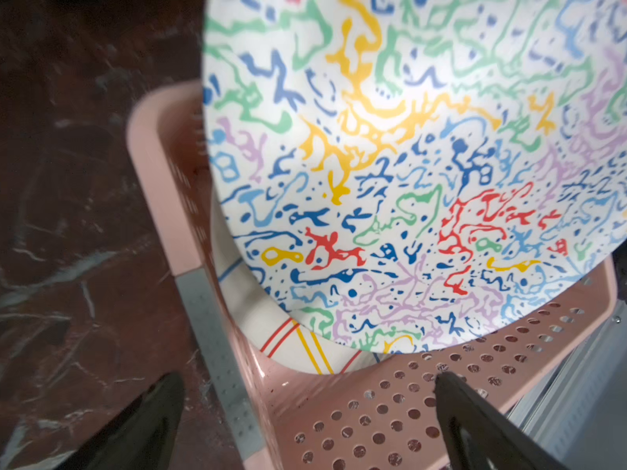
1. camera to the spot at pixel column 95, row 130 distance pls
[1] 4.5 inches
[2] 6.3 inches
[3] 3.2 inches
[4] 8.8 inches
2
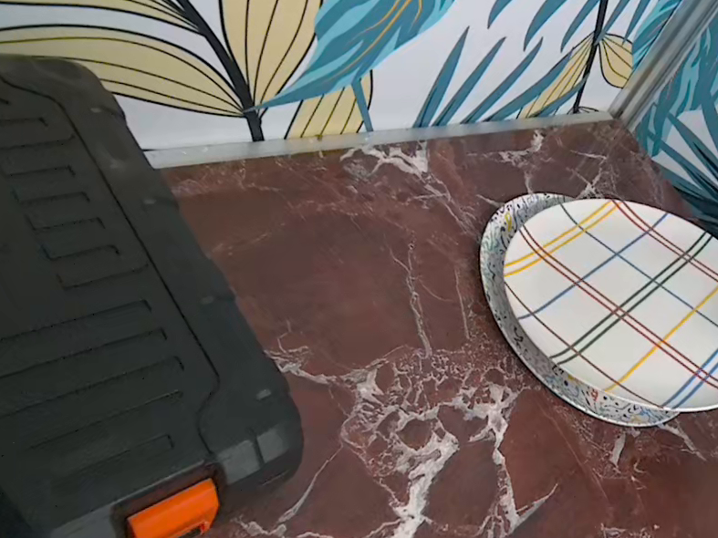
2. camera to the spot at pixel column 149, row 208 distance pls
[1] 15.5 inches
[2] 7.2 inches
1
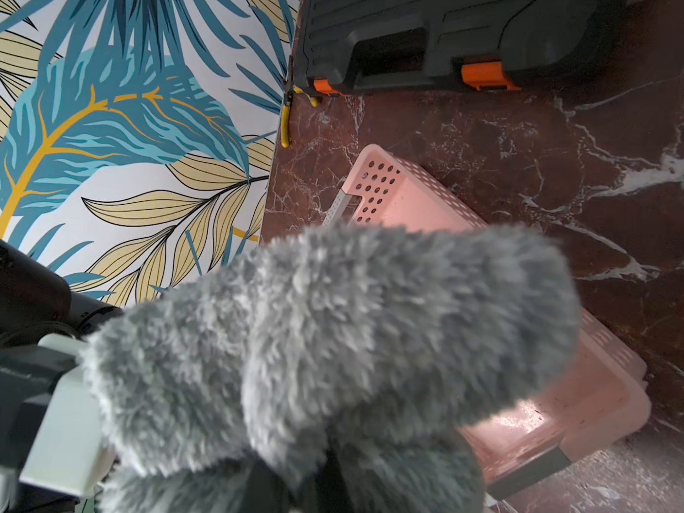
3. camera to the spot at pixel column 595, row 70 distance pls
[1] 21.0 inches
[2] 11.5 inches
2
